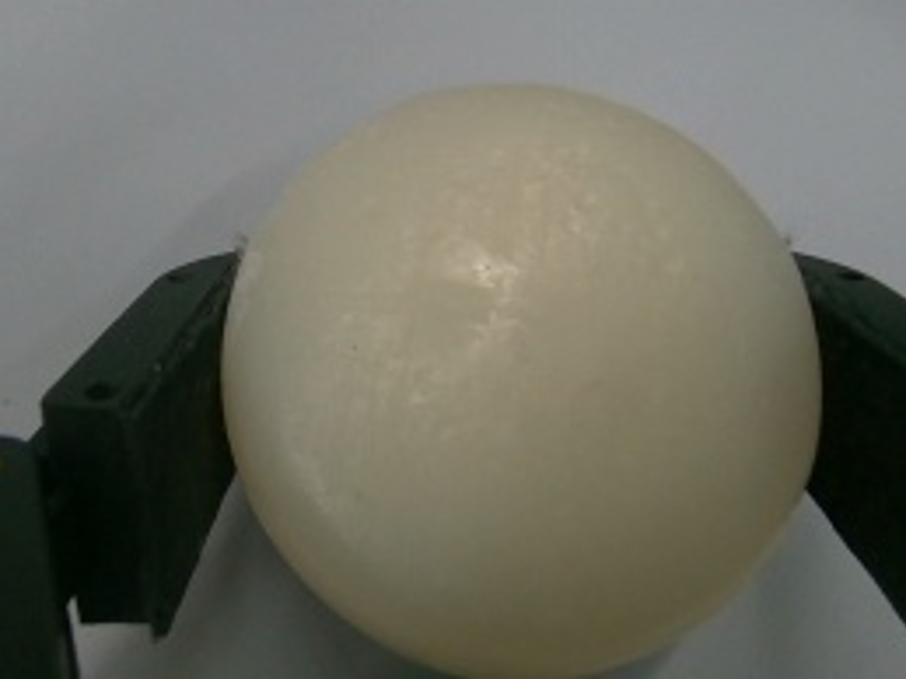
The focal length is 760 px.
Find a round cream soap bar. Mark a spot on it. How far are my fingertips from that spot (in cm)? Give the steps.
Where the fingertips would meet: at (491, 309), depth ≈ 11.4 cm
Round cream soap bar: at (522, 369), depth ≈ 6.6 cm
Forward = object depth − fingertip depth = 6.6 − 11.4 = -4.8 cm
Right of the fingertips ≈ -0.1 cm
Down from the fingertips ≈ 0.2 cm
Distance = √(forward² + right² + down²) = √((-4.8)² + (-0.1)² + 0.2²) = 4.8 cm
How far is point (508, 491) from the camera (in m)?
0.063
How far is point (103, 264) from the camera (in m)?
0.115
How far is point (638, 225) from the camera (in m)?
0.071
